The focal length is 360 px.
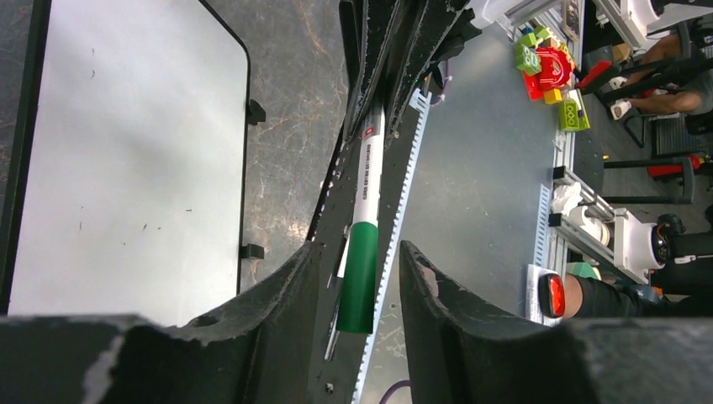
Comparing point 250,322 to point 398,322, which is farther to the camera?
point 398,322

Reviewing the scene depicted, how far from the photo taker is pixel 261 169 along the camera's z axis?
0.419m

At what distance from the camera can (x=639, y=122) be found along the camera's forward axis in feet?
12.049

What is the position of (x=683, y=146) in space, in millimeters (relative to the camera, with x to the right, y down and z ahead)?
(3120, -554, 3493)

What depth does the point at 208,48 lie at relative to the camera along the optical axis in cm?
32.8

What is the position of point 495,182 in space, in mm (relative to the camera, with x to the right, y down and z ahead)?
(248, -39, 675)

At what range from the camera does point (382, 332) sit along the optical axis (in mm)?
481

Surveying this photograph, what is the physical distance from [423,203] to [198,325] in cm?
50.4

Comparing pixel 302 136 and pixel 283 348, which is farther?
pixel 302 136

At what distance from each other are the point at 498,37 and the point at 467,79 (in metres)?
0.168

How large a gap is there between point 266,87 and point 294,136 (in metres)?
0.067

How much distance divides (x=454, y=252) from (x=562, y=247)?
347 millimetres

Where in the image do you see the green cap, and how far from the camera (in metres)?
(361, 278), 0.125 metres

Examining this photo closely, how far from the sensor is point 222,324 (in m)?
0.070

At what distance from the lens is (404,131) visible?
556mm

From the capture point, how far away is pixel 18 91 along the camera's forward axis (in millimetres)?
304

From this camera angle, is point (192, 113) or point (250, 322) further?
point (192, 113)

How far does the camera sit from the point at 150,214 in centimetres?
25.5
